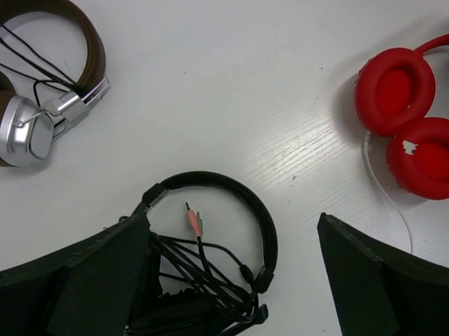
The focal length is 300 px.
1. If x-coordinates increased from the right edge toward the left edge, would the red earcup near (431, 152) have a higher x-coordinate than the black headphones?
No
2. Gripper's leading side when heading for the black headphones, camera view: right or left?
Left
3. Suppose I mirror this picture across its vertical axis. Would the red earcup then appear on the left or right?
Left
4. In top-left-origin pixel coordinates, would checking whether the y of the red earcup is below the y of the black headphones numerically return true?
Yes
